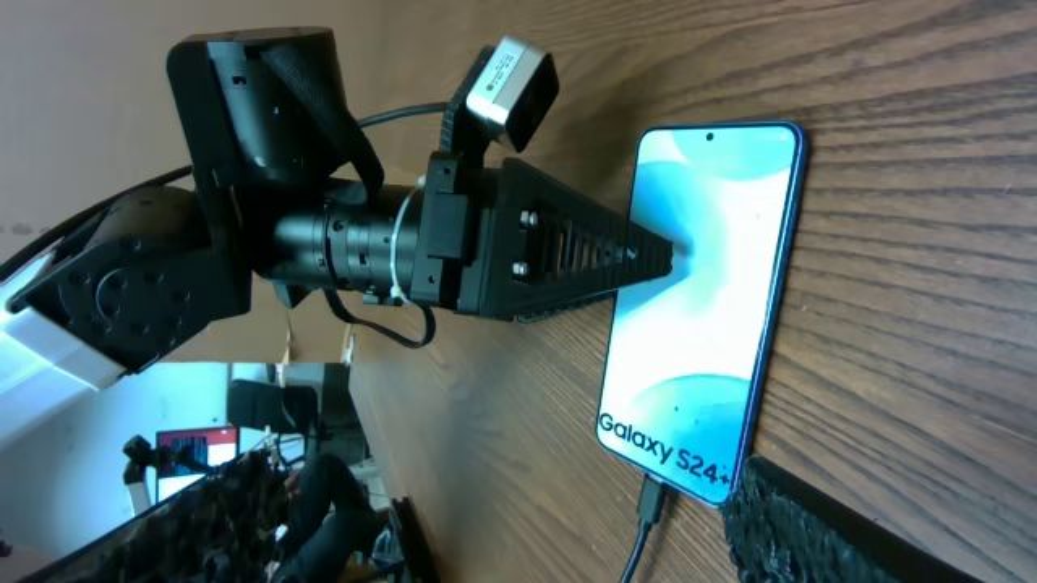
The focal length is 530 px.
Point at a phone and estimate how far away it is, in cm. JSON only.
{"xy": [718, 172], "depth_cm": 22.6}
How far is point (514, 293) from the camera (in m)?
0.214
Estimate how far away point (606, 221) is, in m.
0.220
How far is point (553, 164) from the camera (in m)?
0.364
